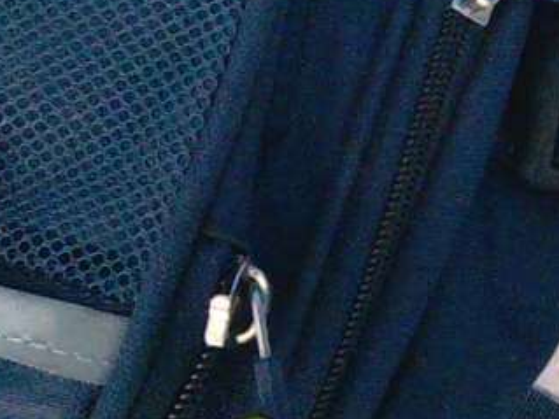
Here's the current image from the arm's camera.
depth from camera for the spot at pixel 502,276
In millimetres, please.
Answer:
Approximately 144 mm.
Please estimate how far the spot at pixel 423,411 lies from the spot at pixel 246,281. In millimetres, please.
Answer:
My estimate is 61 mm.
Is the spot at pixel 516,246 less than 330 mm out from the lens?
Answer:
Yes.
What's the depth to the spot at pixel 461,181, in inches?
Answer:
About 5.0 in from the camera.
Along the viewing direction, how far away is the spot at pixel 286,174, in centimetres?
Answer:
The camera is 13.1 cm from the spot at pixel 286,174.
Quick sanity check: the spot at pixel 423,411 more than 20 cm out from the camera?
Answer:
No.
